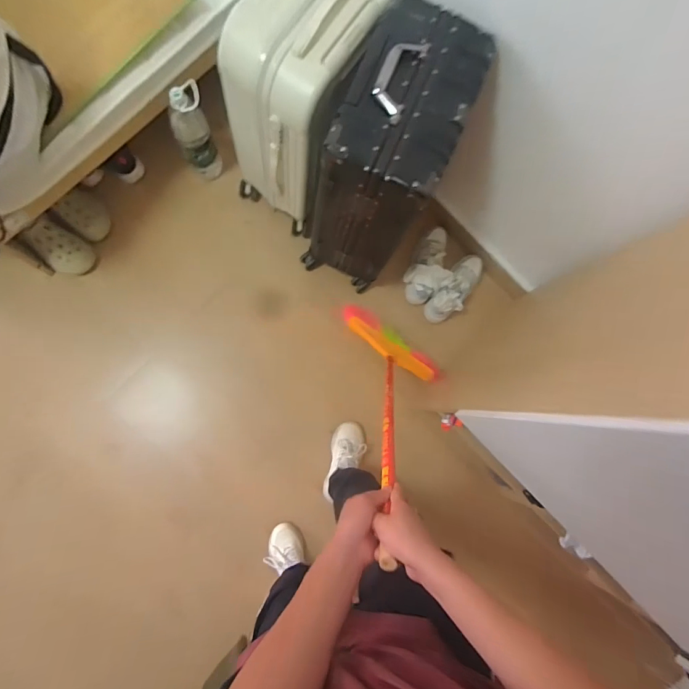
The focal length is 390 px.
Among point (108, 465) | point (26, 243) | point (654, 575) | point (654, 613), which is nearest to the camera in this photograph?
point (654, 575)

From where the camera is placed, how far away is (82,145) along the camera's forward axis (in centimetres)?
109.0

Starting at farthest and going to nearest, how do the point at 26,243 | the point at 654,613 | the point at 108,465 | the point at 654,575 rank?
the point at 108,465 → the point at 26,243 → the point at 654,613 → the point at 654,575

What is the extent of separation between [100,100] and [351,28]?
72.0 centimetres

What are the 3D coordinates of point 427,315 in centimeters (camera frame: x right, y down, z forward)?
(31.1, -9.6, 153.0)

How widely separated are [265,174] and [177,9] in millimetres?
456

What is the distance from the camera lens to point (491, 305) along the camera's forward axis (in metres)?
1.477

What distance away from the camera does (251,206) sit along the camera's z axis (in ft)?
4.919

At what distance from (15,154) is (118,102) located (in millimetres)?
312

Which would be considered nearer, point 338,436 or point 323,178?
point 323,178

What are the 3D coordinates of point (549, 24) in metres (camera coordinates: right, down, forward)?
(0.476, -0.738, 1.039)

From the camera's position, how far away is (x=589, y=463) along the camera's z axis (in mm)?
956

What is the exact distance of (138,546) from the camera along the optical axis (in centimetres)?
196.4

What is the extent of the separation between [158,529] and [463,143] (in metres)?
2.198

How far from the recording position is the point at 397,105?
0.841m

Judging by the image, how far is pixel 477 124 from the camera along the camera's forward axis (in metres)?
1.238

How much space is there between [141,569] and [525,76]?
259.9cm

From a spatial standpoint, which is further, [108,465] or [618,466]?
[108,465]

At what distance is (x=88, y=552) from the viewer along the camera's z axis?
5.892 ft

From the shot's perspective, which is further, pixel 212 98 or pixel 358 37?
pixel 212 98

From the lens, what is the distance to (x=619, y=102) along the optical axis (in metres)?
0.951

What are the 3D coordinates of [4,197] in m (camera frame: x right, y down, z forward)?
(-0.828, -0.349, 0.947)

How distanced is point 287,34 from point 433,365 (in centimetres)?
93.8
